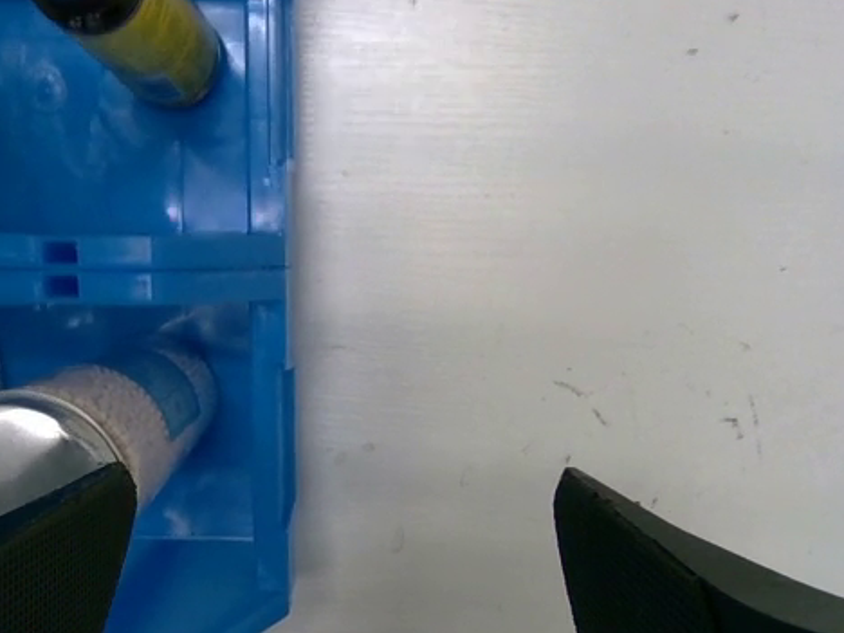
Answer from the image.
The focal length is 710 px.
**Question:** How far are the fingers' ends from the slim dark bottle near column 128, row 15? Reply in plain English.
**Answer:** 16.5cm away.

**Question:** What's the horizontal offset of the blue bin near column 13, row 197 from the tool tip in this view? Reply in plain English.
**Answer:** That's 16.1cm left.

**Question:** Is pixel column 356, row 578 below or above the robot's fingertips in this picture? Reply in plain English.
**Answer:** Pixel column 356, row 578 appears below the robot's fingertips in the picture.

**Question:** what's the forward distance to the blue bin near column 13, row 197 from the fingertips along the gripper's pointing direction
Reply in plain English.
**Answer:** 19.7cm.

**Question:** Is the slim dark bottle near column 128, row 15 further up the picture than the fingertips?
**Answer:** Yes.

